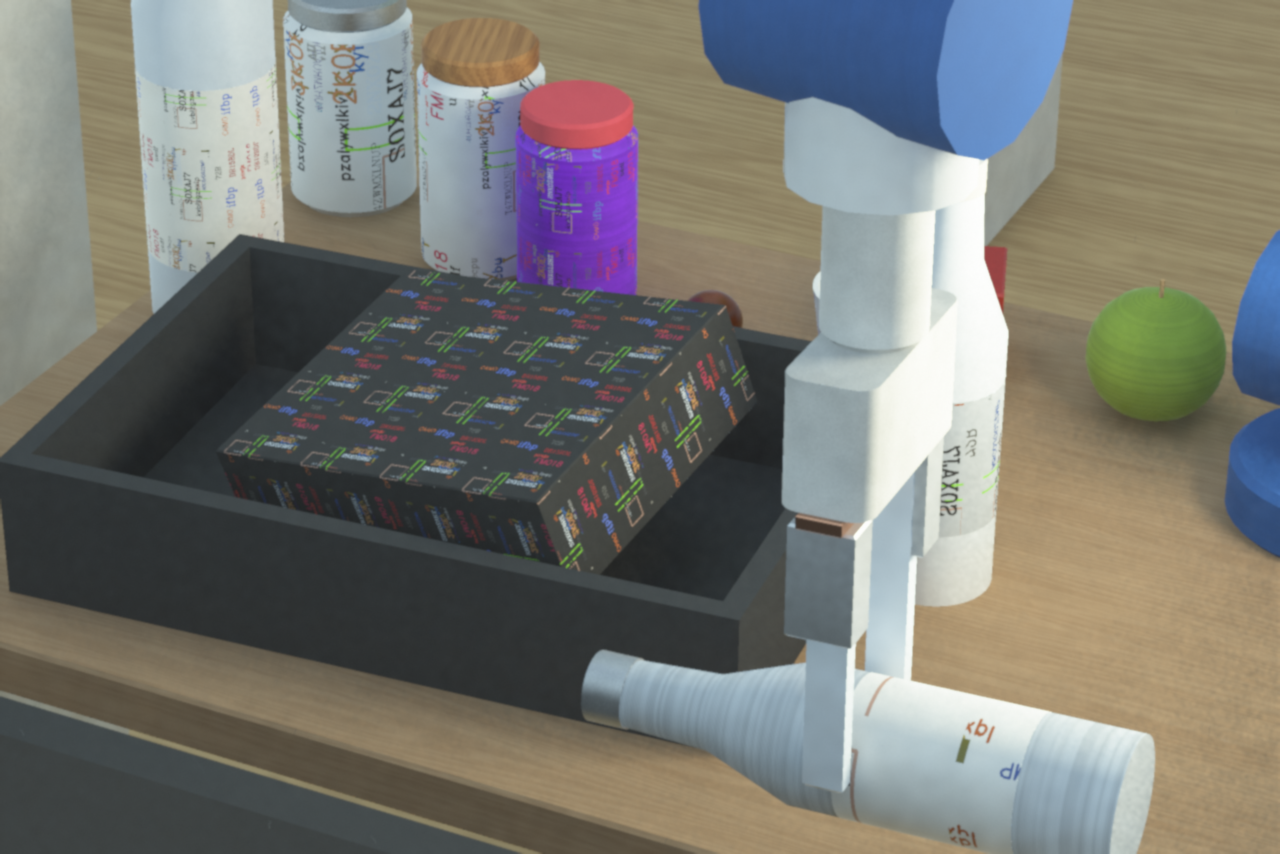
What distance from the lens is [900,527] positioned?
140.8 cm

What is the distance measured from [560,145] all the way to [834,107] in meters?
0.65

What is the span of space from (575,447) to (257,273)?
327 mm

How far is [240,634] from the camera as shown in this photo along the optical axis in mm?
1692

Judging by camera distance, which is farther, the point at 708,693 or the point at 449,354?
the point at 449,354

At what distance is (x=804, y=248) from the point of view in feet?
11.38

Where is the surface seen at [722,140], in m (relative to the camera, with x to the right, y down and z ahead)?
(0.086, -0.300, 3.683)

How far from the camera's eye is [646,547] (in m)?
1.77

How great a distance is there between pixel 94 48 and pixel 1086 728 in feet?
8.76

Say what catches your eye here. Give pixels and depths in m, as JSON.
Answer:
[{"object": "box", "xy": [500, 416], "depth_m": 1.684}]

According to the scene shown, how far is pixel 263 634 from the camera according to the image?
168.7 cm

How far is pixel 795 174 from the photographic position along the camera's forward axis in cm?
129.7

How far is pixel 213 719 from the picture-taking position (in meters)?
1.65

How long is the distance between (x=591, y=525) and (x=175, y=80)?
1.323ft

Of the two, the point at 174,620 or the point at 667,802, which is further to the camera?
the point at 174,620

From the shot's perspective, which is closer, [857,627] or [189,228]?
[857,627]

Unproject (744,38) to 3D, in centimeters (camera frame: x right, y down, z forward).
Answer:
(3.8, -14.0, 127.1)

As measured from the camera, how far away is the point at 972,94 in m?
1.25
